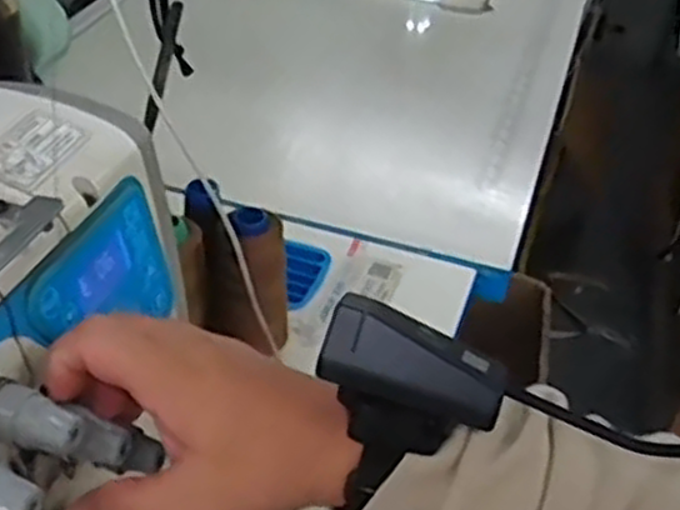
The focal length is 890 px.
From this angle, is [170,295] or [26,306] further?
[170,295]

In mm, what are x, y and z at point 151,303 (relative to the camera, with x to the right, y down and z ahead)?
(-93, 24, 441)

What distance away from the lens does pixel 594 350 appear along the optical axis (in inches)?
75.67

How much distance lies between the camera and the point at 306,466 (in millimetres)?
344

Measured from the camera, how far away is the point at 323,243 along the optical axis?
0.759m

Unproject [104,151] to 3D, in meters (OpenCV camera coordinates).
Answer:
(-0.108, -0.047, 0.411)

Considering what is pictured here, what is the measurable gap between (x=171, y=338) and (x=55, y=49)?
2.389ft

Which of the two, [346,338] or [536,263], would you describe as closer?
[346,338]

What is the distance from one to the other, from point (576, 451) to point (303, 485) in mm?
108

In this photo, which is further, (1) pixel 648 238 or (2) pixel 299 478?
(1) pixel 648 238

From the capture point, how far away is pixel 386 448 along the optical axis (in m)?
0.334

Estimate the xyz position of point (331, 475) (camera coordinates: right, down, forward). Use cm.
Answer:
(-0.3, 8.6, 34.4)

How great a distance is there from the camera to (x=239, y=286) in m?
0.586

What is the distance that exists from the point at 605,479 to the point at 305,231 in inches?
17.82

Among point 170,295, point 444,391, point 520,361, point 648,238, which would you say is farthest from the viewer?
point 648,238

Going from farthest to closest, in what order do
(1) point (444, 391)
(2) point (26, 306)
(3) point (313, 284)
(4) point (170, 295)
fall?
(3) point (313, 284) → (4) point (170, 295) → (2) point (26, 306) → (1) point (444, 391)

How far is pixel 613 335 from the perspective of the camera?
1903 mm

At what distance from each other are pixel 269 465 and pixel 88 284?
12.3cm

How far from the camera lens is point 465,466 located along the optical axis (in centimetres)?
33.8

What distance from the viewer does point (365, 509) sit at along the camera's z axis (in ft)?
1.146

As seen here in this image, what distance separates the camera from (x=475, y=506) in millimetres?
338

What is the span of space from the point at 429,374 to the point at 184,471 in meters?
0.103

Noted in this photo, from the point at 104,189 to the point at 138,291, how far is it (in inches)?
2.17
